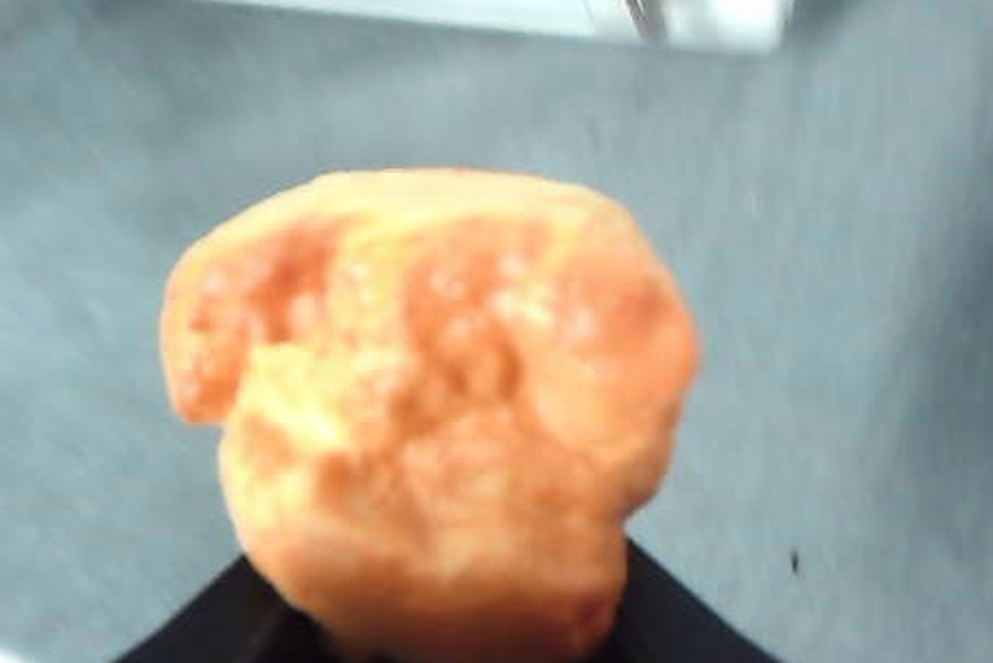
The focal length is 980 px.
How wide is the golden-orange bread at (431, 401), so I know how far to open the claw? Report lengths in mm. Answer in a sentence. Side to side, the width of the golden-orange bread at (431, 401) is about 45 mm.
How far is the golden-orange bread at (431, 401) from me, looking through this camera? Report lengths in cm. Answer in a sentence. The depth of the golden-orange bread at (431, 401) is 7.9 cm.
